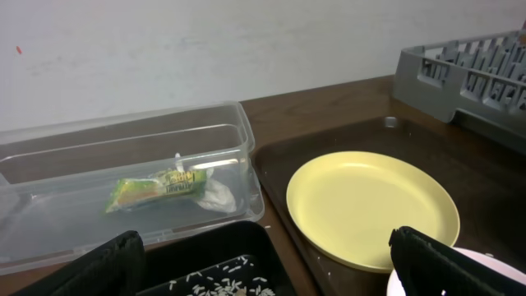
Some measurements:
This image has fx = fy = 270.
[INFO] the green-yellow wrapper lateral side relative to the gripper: Left.
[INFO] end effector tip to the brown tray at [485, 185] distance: 37.6 centimeters.
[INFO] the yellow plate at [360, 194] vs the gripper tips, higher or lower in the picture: Higher.
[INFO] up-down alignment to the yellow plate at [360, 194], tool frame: Down by 12.9 centimeters.
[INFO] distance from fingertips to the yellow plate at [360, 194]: 27.2 centimeters.
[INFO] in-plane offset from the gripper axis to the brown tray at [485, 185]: Right by 28.4 centimeters / down by 12.0 centimeters.
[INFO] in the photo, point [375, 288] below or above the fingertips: Below.
